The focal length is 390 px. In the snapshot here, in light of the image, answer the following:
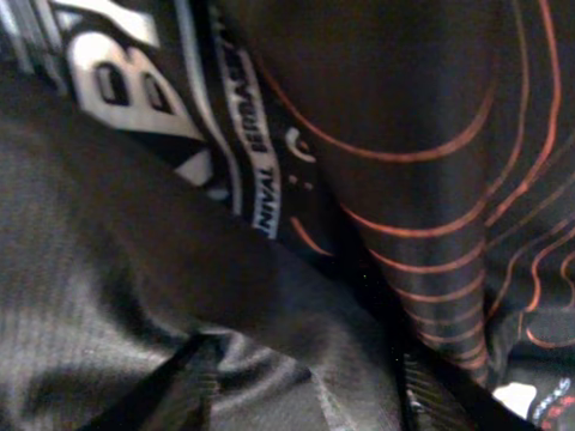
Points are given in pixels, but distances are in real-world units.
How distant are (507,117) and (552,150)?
0.044 feet

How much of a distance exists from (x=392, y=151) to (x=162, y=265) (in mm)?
51

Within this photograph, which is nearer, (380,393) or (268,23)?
(268,23)

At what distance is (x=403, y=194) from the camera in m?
0.07

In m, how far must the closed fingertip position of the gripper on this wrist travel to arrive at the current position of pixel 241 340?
0.01

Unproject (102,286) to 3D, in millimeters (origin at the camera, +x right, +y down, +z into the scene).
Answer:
(-39, 15, 83)

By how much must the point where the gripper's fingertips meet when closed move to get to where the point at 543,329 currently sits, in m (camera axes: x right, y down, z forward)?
(0.066, -0.003, 0.007)

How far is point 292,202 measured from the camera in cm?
7.6

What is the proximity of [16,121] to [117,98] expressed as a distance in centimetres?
1.7

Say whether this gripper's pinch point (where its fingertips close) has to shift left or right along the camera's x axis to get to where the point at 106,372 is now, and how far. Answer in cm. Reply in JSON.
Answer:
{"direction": "left", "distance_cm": 4.8}

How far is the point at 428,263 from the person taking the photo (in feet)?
0.24

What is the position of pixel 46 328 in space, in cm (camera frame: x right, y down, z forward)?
(-5.4, 2.5, 8.8)

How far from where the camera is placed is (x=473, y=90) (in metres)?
0.06

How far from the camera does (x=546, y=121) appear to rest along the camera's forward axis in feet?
0.24

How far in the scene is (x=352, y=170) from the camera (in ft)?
0.22

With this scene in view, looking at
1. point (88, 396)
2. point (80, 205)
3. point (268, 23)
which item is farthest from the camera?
point (88, 396)

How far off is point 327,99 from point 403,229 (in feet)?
0.09

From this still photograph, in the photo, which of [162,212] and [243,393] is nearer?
[162,212]

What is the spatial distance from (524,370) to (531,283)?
0.03 metres

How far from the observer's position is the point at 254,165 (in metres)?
0.07

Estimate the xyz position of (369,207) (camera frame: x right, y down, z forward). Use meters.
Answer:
(0.015, -0.001, 0.070)

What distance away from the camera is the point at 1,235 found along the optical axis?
7.6 cm

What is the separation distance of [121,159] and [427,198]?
53 millimetres

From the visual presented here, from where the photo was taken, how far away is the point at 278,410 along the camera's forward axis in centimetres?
11.0

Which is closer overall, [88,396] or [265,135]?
[265,135]

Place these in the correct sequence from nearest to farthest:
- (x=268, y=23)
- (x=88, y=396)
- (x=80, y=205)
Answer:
1. (x=268, y=23)
2. (x=80, y=205)
3. (x=88, y=396)
